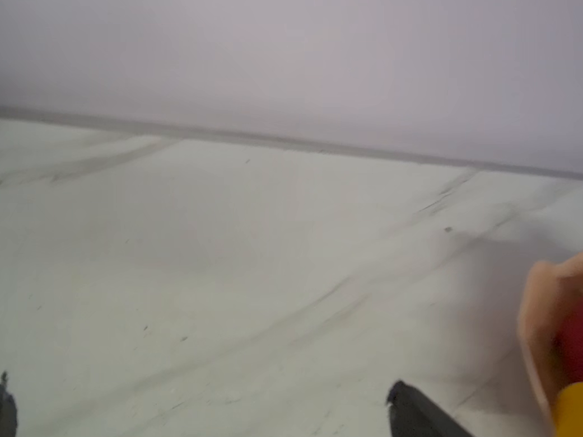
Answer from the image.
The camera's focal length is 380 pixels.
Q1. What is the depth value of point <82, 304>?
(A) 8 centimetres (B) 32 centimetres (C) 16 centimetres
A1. (B) 32 centimetres

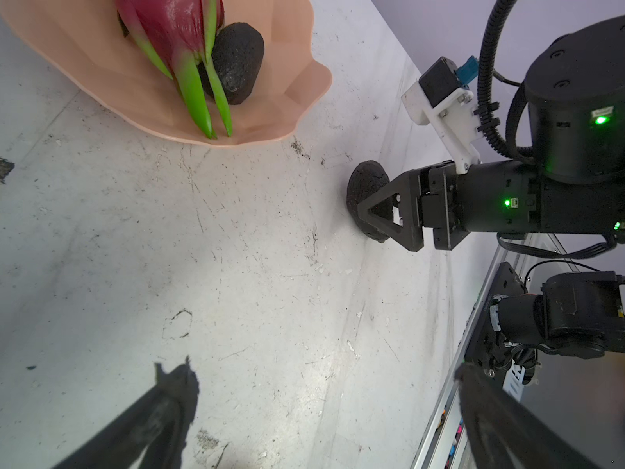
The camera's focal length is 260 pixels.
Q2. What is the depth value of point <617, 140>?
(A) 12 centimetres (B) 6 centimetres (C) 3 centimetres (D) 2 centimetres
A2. (A) 12 centimetres

